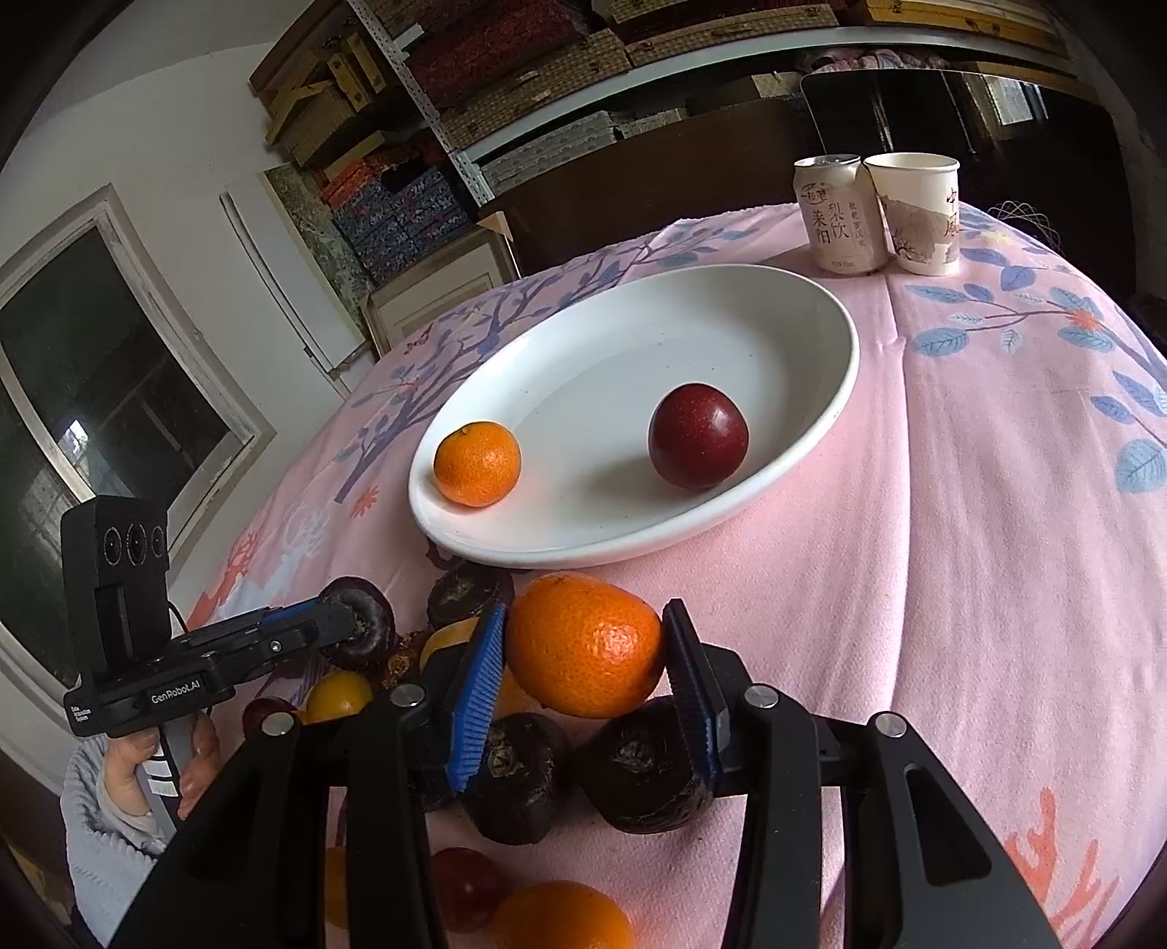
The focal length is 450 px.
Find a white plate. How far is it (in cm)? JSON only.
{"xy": [839, 350], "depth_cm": 17.2}
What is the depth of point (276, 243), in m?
1.074
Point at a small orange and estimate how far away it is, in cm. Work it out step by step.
Pixel: (478, 463)
Endpoints: (440, 493), (515, 438)
Size in pixels = sqrt((515 - 440)^2 + (493 - 438)^2) = 93 px
Physical size ≈ 4.8 cm
Depth = focal length * physical size / size in pixels = 450 * 4.8 / 93 = 23.2 cm
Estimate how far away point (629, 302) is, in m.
0.316
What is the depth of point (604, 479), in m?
0.217
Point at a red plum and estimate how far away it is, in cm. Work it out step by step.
Pixel: (699, 436)
Endpoints: (659, 474), (732, 401)
Size in pixels = sqrt((732 - 659)^2 + (474 - 401)^2) = 103 px
Physical size ≈ 4.0 cm
Depth = focal length * physical size / size in pixels = 450 * 4.0 / 103 = 17.5 cm
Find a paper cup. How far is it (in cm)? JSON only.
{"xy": [916, 212], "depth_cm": 19.0}
